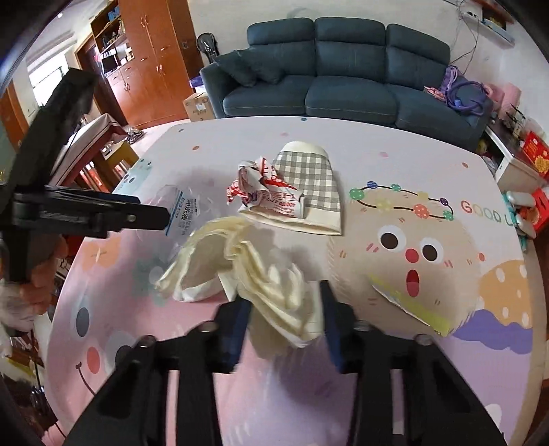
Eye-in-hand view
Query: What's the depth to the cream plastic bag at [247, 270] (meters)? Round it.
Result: 0.11 meters.
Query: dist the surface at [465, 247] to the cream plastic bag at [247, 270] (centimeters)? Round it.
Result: 23 centimeters.
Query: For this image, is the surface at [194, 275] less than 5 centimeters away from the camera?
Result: No.
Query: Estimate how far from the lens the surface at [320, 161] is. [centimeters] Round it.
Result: 18 centimeters.
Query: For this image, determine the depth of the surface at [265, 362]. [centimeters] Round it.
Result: 14 centimeters.
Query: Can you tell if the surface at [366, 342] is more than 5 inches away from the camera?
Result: No.
